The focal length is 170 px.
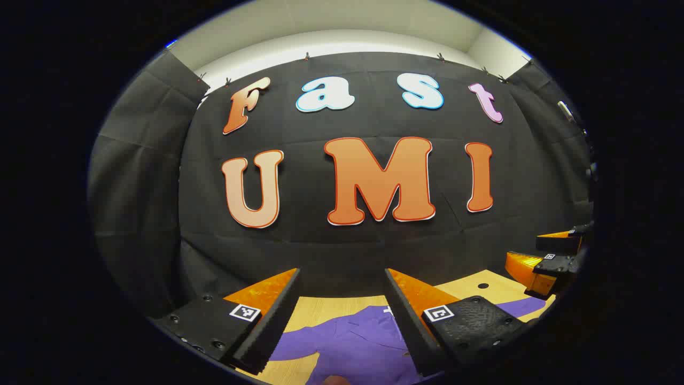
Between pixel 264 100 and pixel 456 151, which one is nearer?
pixel 456 151

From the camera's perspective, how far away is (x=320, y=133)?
0.59 metres

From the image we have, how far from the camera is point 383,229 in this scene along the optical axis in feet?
1.90

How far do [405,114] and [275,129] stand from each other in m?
0.51

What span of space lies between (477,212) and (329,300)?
737 mm

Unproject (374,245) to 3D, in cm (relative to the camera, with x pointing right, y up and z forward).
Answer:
(12.2, -20.1, 59.2)

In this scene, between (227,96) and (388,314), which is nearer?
(388,314)

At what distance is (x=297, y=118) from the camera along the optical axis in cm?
59.7

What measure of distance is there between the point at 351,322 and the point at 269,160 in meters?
0.74

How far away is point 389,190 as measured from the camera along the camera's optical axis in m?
0.55

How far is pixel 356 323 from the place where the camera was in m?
0.44

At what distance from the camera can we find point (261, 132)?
603 millimetres

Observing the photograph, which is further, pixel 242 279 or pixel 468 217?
pixel 242 279

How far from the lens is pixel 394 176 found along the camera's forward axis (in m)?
0.54

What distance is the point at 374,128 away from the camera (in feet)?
1.82

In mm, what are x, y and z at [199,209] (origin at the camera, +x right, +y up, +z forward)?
(-684, -69, 613)

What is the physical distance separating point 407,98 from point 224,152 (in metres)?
0.82

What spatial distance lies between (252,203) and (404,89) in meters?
0.81

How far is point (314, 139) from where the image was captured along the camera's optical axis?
1.937ft

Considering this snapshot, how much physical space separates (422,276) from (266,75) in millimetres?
1325

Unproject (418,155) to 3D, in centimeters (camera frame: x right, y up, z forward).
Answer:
(26.2, 15.9, 52.2)
